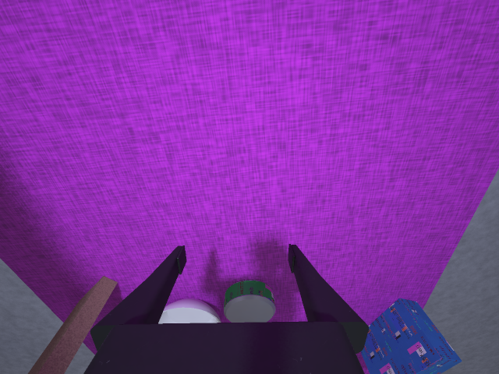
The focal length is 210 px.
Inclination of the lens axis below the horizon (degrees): 61
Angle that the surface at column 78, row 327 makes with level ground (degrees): 90
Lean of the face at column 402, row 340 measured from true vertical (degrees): 0
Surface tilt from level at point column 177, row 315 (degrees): 0
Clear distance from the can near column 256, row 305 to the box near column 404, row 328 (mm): 233
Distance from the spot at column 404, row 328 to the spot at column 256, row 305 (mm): 272
